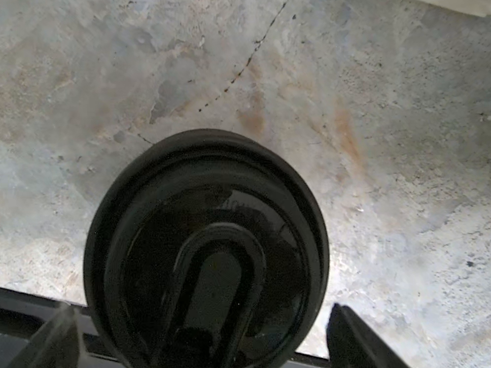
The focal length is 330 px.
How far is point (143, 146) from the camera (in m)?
0.149
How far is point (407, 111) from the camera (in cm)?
14.6
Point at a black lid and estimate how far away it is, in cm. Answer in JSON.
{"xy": [207, 247], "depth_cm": 10.7}
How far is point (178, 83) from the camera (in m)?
0.146
